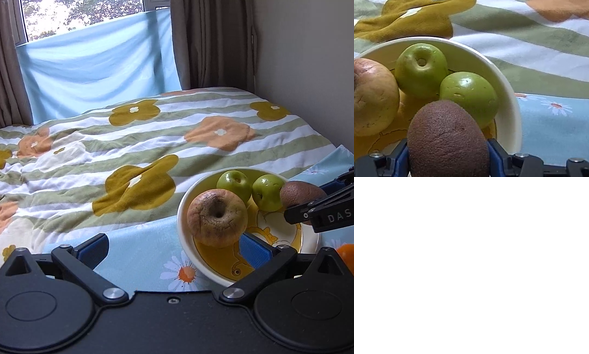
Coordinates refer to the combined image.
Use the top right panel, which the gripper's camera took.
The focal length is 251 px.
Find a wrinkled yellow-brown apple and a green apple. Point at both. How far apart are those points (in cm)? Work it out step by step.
Wrinkled yellow-brown apple: at (361, 96), depth ≈ 19.7 cm
Green apple: at (469, 94), depth ≈ 20.5 cm
Difference in the image plane ≈ 8.8 cm
Depth difference = 20.5 - 19.7 = 0.8 cm
Total distance = √(difference in the image plane² + depth difference²) = √(8.8² + 0.8²) = 8.8 cm
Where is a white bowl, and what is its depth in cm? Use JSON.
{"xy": [511, 109], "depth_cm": 21.4}
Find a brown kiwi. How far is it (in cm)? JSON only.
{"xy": [449, 152], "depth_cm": 11.2}
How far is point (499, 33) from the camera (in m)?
0.55
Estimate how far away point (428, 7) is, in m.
0.58
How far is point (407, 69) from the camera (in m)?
0.23
